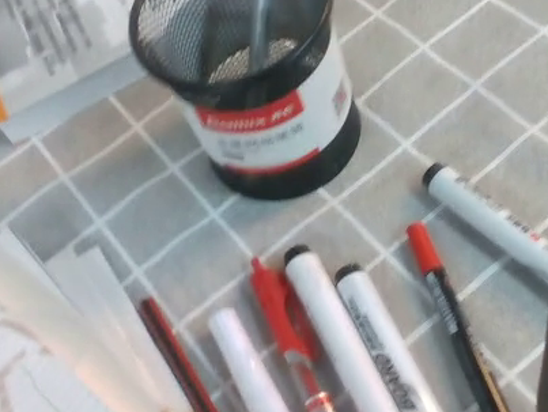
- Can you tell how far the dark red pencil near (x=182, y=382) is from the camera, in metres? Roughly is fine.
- 0.37 metres
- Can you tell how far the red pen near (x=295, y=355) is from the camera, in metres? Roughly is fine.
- 0.36 metres
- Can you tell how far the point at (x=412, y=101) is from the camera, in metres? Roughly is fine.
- 0.42 metres
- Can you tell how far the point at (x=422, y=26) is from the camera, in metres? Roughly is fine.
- 0.44 metres
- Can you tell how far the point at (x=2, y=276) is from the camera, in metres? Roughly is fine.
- 0.40 metres
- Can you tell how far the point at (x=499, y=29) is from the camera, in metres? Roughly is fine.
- 0.43 metres
